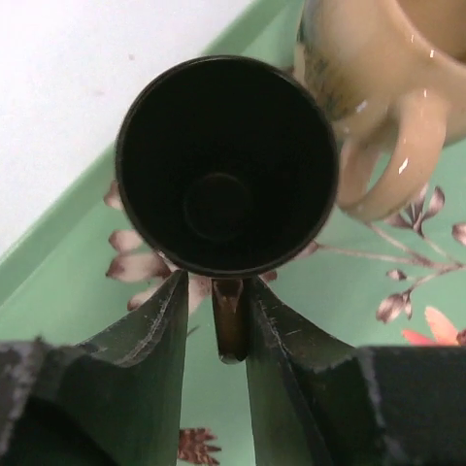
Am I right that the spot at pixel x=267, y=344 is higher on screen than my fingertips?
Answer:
No
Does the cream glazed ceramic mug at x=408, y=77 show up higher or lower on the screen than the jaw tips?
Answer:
Higher
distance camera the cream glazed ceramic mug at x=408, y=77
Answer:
132 mm
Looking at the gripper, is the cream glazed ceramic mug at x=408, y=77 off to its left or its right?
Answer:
Right
